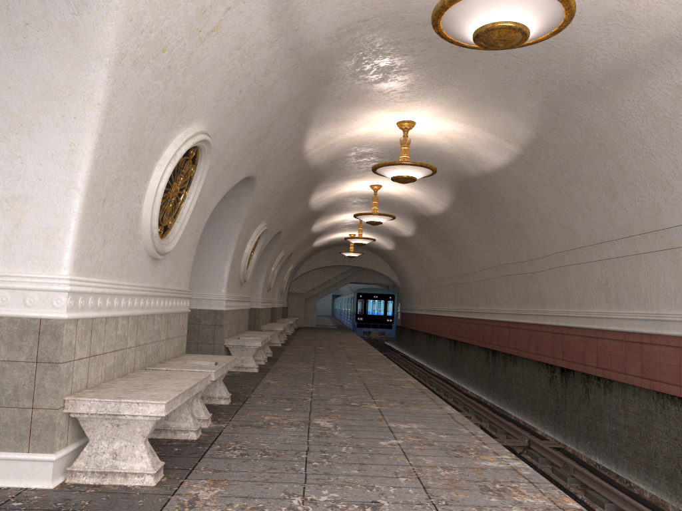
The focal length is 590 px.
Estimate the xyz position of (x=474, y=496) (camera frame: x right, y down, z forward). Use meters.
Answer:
(0.82, 1.48, 3.62)

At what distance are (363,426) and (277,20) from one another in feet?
12.1

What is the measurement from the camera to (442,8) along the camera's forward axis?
414 centimetres

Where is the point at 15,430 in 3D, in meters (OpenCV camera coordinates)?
(-1.89, 1.02, 3.43)

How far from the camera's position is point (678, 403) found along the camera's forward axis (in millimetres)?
6794

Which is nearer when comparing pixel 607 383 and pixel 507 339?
pixel 607 383

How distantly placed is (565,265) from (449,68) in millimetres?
4227

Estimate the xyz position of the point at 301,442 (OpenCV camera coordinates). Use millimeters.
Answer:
(-323, 1528, 4815)

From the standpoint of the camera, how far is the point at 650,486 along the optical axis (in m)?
7.27

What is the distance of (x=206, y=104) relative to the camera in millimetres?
4965

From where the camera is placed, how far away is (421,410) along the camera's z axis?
666cm

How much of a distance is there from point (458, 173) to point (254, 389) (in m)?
5.88

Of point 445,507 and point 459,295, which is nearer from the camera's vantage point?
point 445,507

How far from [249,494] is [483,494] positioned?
1448 millimetres

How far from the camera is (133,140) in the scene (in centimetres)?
404

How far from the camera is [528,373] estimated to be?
11.6m

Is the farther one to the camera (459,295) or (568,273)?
(459,295)

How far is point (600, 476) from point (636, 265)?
289 cm

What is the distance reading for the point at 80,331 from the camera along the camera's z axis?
147 inches

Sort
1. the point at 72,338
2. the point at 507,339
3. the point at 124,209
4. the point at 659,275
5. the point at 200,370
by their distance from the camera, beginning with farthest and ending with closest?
the point at 507,339 > the point at 659,275 > the point at 200,370 > the point at 124,209 > the point at 72,338

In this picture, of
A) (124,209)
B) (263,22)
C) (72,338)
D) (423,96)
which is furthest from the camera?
(423,96)

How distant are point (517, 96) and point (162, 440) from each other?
5.62m

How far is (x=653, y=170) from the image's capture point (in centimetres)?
649
